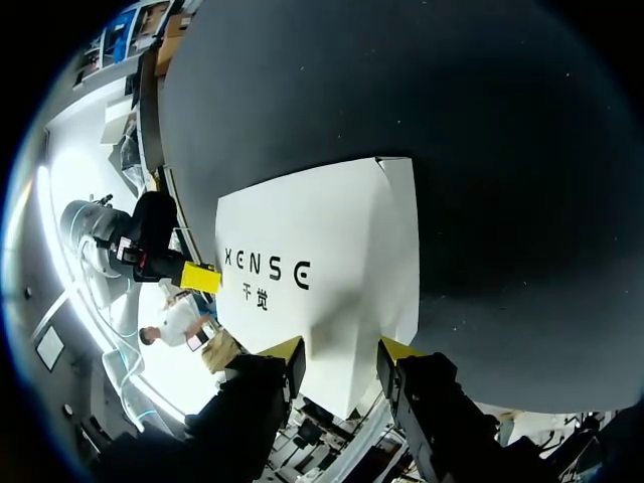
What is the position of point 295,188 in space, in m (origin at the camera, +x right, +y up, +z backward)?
(-0.026, 0.042, -0.125)

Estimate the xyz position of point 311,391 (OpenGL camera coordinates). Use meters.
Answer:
(-0.019, -0.099, -0.132)

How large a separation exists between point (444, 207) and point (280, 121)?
152mm

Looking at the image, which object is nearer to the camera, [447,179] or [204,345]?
[447,179]

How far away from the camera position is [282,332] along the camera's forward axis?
14.5 cm

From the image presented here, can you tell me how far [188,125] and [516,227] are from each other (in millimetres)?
509

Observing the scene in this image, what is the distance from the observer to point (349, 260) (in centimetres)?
10.0

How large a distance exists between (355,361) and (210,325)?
3195mm

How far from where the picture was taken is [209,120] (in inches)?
8.93

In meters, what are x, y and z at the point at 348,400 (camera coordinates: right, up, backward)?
(0.007, -0.092, -0.112)

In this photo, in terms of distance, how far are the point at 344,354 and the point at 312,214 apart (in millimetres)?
78

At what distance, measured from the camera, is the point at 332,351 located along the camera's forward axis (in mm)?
111

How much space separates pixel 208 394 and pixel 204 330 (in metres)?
1.108

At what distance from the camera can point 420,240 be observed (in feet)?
0.436

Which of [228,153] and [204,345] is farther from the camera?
[204,345]

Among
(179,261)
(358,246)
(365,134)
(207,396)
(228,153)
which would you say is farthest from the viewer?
(207,396)

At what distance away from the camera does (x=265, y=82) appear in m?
0.141

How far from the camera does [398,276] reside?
0.117m

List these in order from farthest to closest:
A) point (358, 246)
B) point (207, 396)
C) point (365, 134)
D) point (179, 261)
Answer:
point (207, 396) → point (179, 261) → point (365, 134) → point (358, 246)

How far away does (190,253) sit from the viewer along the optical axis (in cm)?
112.0

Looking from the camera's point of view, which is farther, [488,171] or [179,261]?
[179,261]

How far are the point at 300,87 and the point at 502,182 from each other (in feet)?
0.517

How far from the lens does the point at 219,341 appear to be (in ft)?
7.476
